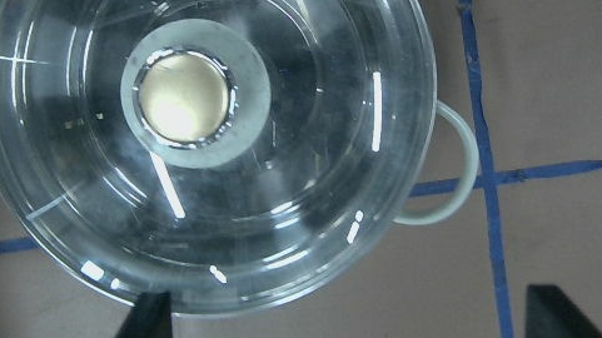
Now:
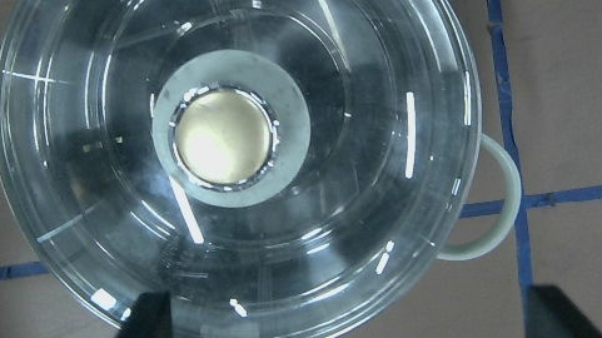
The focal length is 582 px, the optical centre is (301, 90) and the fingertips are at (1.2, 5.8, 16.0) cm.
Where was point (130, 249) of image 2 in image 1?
[113, 220]
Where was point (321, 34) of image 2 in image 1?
[291, 13]
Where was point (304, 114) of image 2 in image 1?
[264, 79]
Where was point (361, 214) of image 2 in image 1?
[330, 187]
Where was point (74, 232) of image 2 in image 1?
[62, 210]
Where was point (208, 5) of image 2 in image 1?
out of view
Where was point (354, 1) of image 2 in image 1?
out of view
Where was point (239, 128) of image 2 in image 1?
[199, 88]
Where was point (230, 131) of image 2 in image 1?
[190, 90]
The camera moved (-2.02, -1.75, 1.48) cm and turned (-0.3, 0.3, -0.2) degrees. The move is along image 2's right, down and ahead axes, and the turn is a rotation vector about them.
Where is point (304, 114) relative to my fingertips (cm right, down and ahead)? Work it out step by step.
Same point in image 1: (264, 79)
Lens distortion: small
Corrected for the turn = (264, 79) rotated by (0.3, -0.3, 0.2) degrees = (261, 76)
Disparity in x = 261 - 304 = -43 px
Pixels from centre = 261 - 301 = -40 px
Depth = (focal length · move right - pixels from centre · move ahead) / disparity = (582 · (-2.02) - (-40) · 1.48) / (-43) = (-1175.64 - (-59.2)) / (-43) = -1116.44 / (-43) = 26.0 cm
Right of the camera = (x - centre x) · depth / focal length = (304 - 301) · 26.0 / 582 = 0.1 cm
Down from the camera = (y - centre y) · depth / focal length = (114 - 90) · 26.0 / 582 = 1.1 cm
From the fingertips = (right, down, depth) - fingertips = (0.1, 1.1, 26.0) - (1.2, 5.8, 16.0) = (-1.1, -4.7, 10.0) cm
Between the fingers? no
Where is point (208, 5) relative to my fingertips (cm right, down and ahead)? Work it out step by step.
Same point in image 1: out of view, so can't triangulate
Depth by eye ≈ 35.5 cm
Right of the camera = (x - centre x) · depth / focal length = (208 - 301) · 35.5 / 582 = -5.7 cm
Down from the camera = (y - centre y) · depth / focal length = (5 - 90) · 35.5 / 582 = -5.2 cm
From the fingertips = (right, down, depth) - fingertips = (-5.7, -5.2, 35.5) - (1.2, 5.8, 16.0) = (-6.9, -11.0, 19.5) cm
Between the fingers? no
